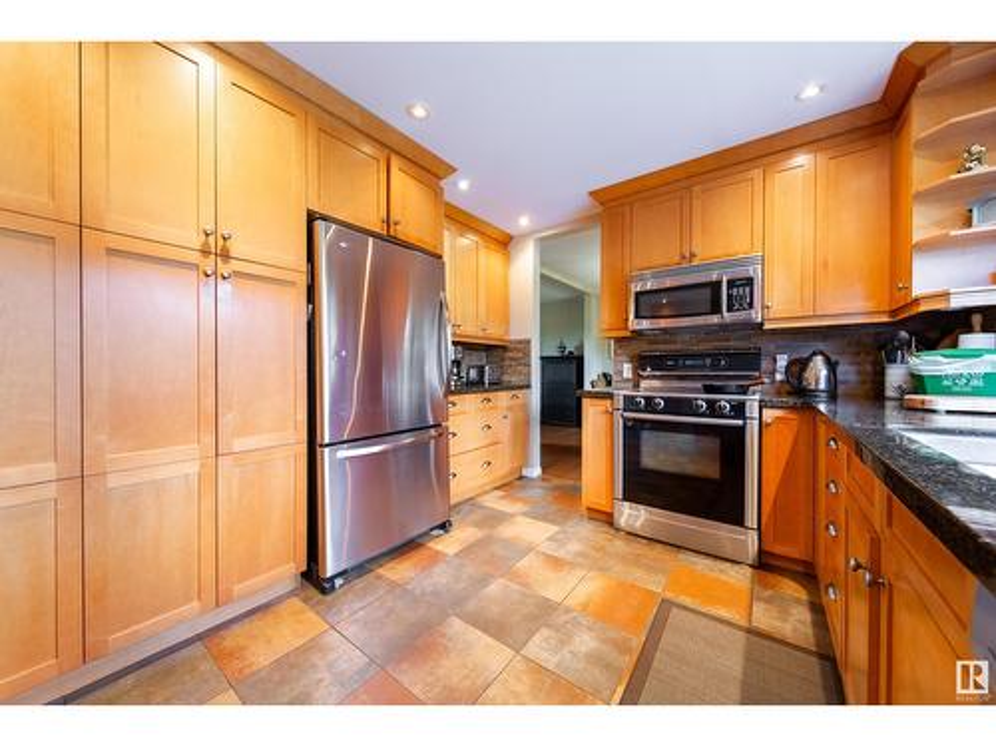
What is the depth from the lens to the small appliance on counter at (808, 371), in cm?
198.7
